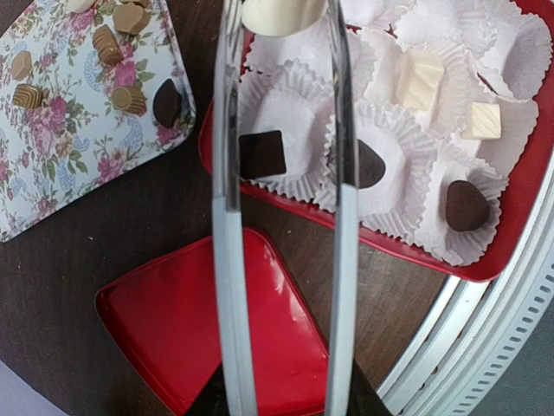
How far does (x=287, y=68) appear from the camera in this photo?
149 millimetres

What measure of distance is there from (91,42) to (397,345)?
0.360 meters

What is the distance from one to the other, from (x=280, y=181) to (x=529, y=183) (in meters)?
0.152

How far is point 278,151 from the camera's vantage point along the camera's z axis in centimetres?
16.7

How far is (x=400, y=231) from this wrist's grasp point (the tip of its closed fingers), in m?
0.114

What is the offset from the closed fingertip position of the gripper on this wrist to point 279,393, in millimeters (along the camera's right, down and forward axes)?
(-6, 109, 142)

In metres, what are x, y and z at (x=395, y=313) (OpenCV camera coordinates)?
(0.085, 0.075, 0.206)

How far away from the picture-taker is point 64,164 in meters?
0.203

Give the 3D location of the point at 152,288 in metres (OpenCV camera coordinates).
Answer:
(-0.111, 0.060, 0.223)

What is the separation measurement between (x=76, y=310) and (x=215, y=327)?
0.543 feet

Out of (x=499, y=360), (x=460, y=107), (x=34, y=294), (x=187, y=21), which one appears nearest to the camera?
(x=460, y=107)

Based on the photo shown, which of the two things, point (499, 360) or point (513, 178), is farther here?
point (499, 360)

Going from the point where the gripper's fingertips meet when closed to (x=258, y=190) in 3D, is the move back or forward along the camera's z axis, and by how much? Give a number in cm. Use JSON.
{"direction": "forward", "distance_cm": 5.2}

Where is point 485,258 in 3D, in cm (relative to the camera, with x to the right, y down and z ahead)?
(12.5, 2.6, 15.1)

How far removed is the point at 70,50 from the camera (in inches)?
7.06

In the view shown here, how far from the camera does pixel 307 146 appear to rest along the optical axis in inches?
6.99

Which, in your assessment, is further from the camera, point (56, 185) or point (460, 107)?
point (56, 185)

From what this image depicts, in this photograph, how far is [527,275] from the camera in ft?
0.605

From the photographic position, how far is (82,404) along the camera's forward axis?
295 mm

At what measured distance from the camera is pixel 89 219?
216 millimetres

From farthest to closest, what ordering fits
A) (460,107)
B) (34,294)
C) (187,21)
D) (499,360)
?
(34,294)
(499,360)
(187,21)
(460,107)

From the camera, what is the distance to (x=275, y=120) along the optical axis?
17.7 cm

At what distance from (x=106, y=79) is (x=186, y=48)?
0.072 metres

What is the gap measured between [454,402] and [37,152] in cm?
47.7

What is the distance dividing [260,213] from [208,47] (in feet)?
0.406

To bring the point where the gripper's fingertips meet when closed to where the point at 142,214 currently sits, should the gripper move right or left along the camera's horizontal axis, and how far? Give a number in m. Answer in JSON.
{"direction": "left", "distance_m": 0.112}

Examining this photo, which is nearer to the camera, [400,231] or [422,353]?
[400,231]
